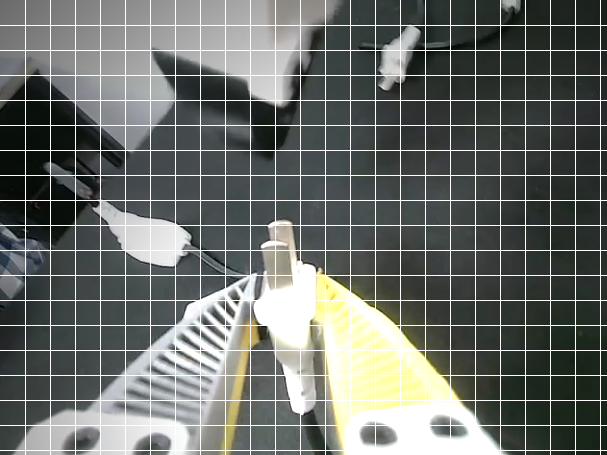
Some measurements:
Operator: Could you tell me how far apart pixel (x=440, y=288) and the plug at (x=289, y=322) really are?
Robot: 11.0 cm
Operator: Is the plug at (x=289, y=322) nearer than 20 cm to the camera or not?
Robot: yes
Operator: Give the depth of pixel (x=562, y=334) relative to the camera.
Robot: 16.2 cm
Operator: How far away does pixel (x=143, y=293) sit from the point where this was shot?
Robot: 31.4 cm
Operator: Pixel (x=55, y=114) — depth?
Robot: 144.1 cm
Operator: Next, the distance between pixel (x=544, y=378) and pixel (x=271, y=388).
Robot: 11.9 cm
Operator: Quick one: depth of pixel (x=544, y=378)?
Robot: 15.7 cm
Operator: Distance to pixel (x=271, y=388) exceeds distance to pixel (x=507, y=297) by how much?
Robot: 3.3 cm
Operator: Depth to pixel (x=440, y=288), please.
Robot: 19.7 cm
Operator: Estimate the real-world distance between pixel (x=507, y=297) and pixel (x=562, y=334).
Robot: 2.4 cm
